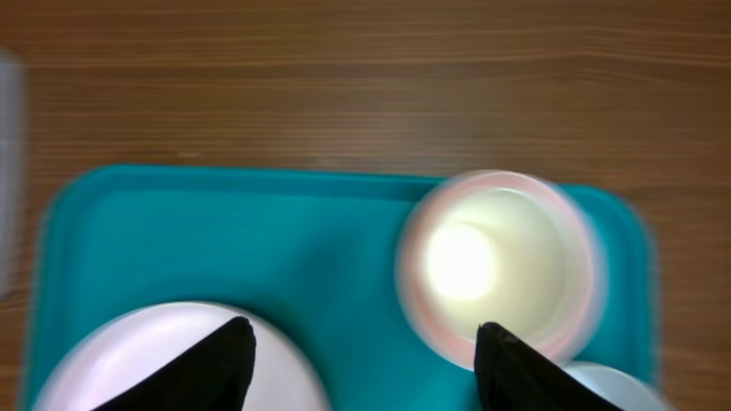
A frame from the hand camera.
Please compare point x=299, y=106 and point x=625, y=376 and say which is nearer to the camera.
point x=625, y=376

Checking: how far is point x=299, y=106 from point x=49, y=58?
19.4cm

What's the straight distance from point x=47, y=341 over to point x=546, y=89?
40.0cm

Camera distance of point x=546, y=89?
28.0cm

